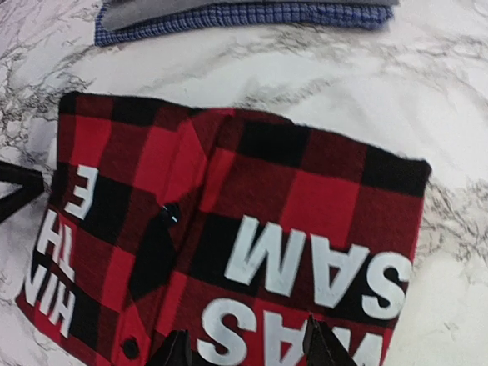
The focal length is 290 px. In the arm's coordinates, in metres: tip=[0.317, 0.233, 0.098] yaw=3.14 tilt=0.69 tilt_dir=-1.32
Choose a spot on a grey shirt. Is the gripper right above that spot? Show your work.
Grey shirt: pixel (124, 12)
Where the gripper would land: (258, 316)
Offset right in the image ≈ -0.111 m
Offset up in the image ≈ 0.240 m
Image right, in the arm's axes = (cos(yaw), sin(yaw)) = (cos(3.14), sin(3.14)) = (-1.000, 0.002)
Image up, in the arm's axes = (-sin(yaw), cos(yaw)) = (-0.002, -1.000)
Move = offset right × image right + offset up × image up = -0.111 × (-1.000, 0.002) + 0.240 × (-0.002, -1.000) = (0.111, -0.240) m
New position = tip + move = (0.317, 0.233) + (0.111, -0.240) = (0.428, -0.007) m
Length of the move = √(0.111² + (-0.240)²) = 0.264 m
Lined up (within 0.02 m)? 0.264 ≥ 0.02, so no
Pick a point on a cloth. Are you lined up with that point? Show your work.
Cloth: pixel (221, 224)
Where the gripper would land: (258, 316)
Offset right in the image ≈ -0.021 m
Offset up in the image ≈ 0.049 m
Image right, in the arm's axes = (cos(yaw), sin(yaw)) = (cos(3.14), sin(3.14)) = (-1.000, 0.002)
Image up, in the arm's axes = (-sin(yaw), cos(yaw)) = (-0.002, -1.000)
Move = offset right × image right + offset up × image up = -0.021 × (-1.000, 0.002) + 0.049 × (-0.002, -1.000) = (0.021, -0.049) m
New position = tip + move = (0.317, 0.233) + (0.021, -0.049) = (0.338, 0.184) m
Length of the move = √(0.021² + (-0.049)²) = 0.053 m
Lined up (within 0.02 m)? 0.053 ≥ 0.02, so no
